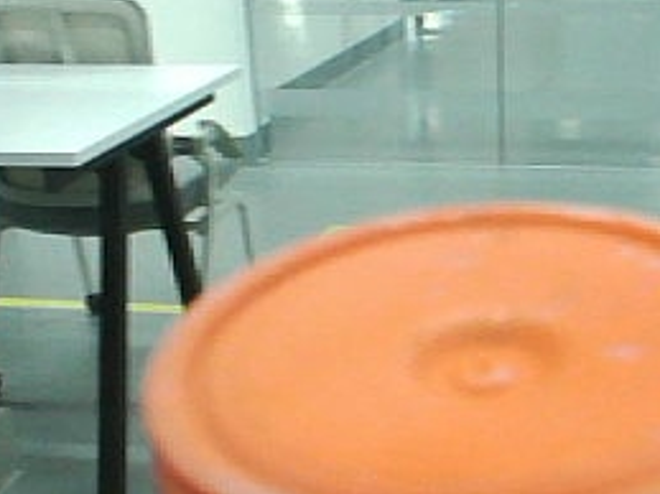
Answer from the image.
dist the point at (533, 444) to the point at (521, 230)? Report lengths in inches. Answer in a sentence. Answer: The Euclidean distance from the point at (533, 444) to the point at (521, 230) measures 1.0 inches.
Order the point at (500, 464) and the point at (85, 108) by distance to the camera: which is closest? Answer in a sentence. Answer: Of the point at (85, 108) and the point at (500, 464), the one nearer the lens is the point at (500, 464).
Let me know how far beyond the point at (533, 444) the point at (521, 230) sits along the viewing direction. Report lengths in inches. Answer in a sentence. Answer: Compared with the point at (533, 444), the point at (521, 230) is farther from the lens by 0.8 inches.
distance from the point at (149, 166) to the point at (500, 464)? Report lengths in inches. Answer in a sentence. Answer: The direct distance between the point at (149, 166) and the point at (500, 464) works out to 84.8 inches.
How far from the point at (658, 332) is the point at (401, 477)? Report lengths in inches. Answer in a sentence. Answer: In the real scene, the point at (401, 477) and the point at (658, 332) are separated by 0.8 inches, point to point.
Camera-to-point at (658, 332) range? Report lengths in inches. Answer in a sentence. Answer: From where the picture was taken, the point at (658, 332) is about 3.2 inches away.
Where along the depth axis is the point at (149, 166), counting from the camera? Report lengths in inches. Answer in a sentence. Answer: In camera coordinates, the point at (149, 166) has a depth of 86.5 inches.
